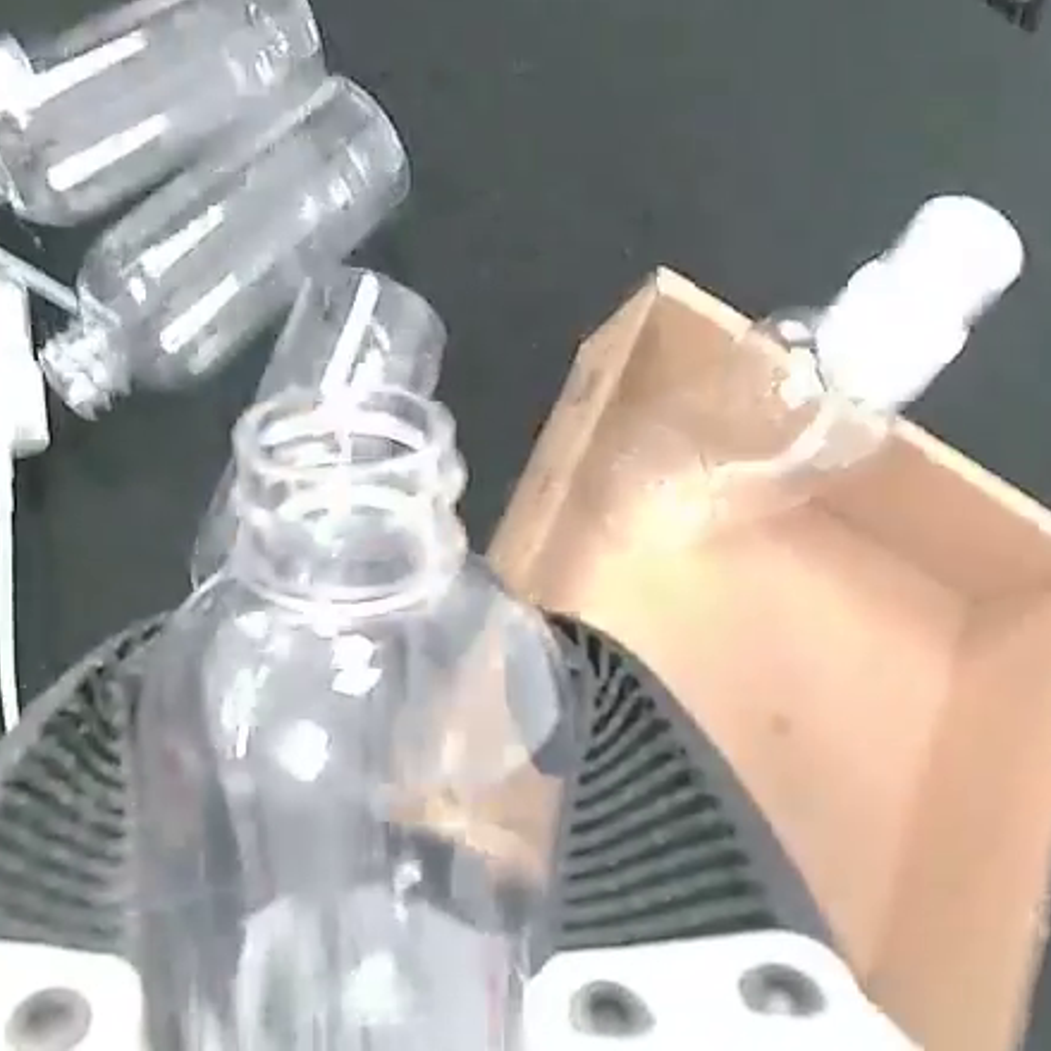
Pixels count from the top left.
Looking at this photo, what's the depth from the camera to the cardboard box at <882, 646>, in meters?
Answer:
Roughly 0.328m
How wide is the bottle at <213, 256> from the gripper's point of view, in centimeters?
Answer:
Roughly 4.5cm
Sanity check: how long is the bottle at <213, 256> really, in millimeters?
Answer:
Roughly 124mm
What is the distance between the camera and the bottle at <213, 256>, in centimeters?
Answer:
Roughly 28.7cm
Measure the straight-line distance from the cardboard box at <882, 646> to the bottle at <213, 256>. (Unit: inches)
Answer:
Roughly 8.9in
